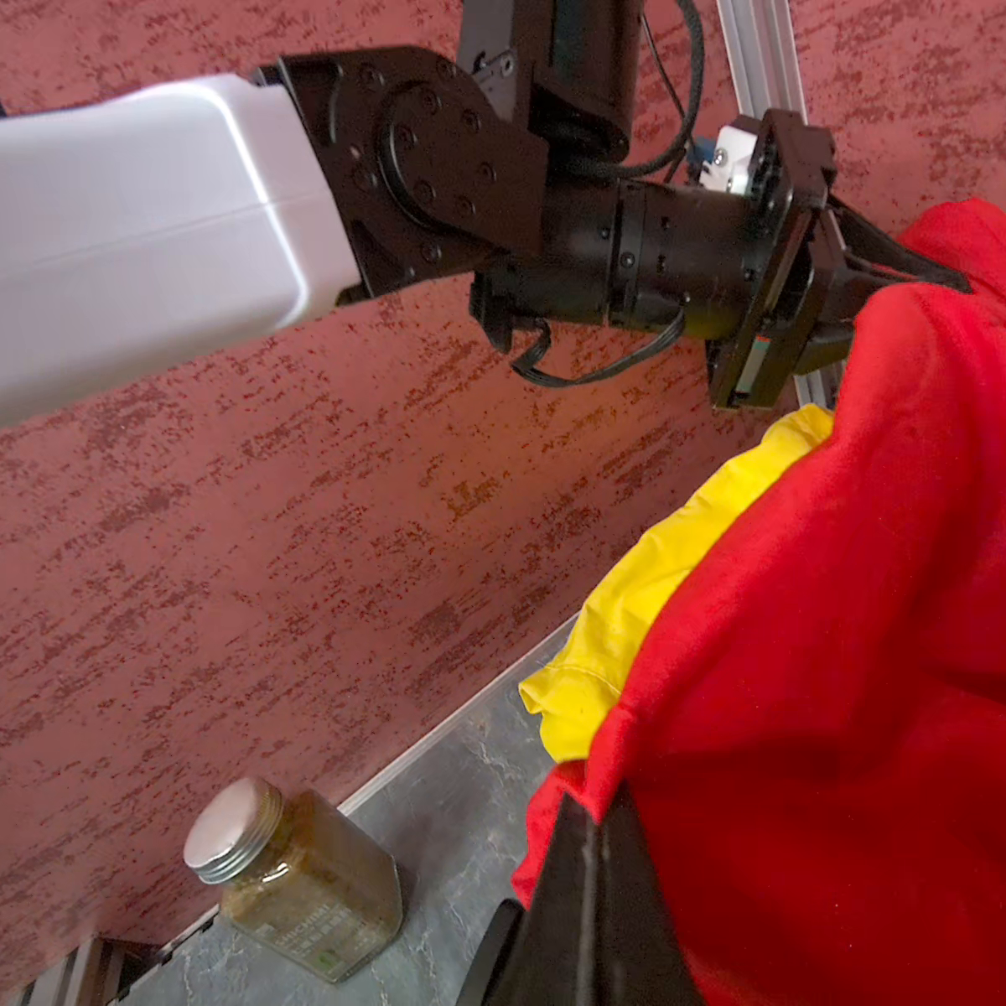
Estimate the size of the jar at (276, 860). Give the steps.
Physical size ≈ 12.3 cm
Endpoints: (209, 804), (383, 950)
Apparent size = √((383 - 209)² + (950 - 804)²) = 227 px
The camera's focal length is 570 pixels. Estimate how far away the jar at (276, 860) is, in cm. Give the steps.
Distance from the camera = focal length · physical size / apparent size = 570 · 12.3 / 227 = 30.9 cm
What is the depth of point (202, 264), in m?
0.134
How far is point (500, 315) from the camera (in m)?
0.229
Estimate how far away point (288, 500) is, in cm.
37.7
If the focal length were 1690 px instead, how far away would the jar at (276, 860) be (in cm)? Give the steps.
Distance from the camera = focal length · physical size / apparent size = 1690 · 12.3 / 227 = 91.6 cm
